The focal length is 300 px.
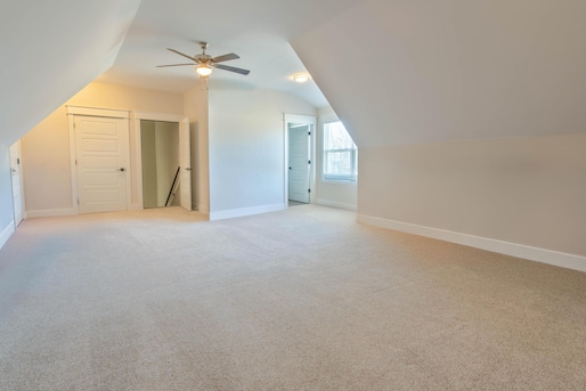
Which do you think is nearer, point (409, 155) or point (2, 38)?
point (2, 38)

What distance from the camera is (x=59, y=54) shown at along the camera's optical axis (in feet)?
8.70

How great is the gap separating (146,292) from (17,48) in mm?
2042

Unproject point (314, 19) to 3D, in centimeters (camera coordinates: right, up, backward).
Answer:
(23, 196, -322)

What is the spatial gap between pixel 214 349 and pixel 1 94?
293cm

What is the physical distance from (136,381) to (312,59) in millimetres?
3837

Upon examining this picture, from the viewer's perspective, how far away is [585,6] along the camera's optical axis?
2149mm

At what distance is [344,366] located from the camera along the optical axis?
159 cm

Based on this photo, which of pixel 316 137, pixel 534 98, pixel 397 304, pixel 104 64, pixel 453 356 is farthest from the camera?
pixel 316 137

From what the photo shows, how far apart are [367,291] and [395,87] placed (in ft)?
8.15

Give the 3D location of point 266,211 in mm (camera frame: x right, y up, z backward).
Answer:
(-578, -324, -6263)

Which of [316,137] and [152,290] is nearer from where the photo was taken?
[152,290]

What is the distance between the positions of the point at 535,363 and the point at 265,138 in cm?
533

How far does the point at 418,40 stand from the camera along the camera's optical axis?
2955mm

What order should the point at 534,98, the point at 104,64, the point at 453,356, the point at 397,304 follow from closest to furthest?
the point at 453,356
the point at 397,304
the point at 534,98
the point at 104,64

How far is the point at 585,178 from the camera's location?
2.99 meters

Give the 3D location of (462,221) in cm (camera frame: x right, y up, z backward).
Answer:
(221, -33, -396)

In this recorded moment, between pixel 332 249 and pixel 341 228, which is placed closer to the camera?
pixel 332 249

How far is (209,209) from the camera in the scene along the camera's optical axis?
5.50 meters

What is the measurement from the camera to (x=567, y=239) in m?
3.13

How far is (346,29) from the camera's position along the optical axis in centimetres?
324

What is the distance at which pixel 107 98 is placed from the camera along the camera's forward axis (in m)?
5.82

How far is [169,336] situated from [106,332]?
16.4 inches
